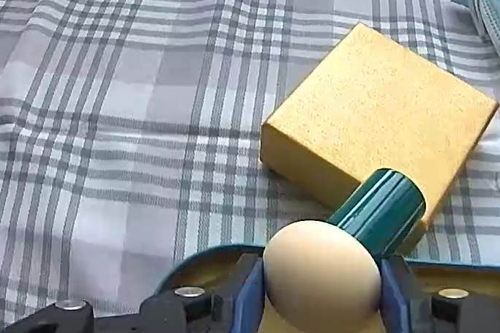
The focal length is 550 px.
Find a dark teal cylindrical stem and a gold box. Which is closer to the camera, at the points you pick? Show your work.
Dark teal cylindrical stem: pixel (380, 214), depth ≈ 15.9 cm
Gold box: pixel (376, 105), depth ≈ 25.4 cm
Depths: 15.9 < 25.4
Answer: dark teal cylindrical stem
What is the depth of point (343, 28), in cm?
32.7
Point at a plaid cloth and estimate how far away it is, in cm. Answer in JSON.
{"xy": [66, 61], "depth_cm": 28.9}
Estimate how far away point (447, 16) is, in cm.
34.7
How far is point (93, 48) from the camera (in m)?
0.30
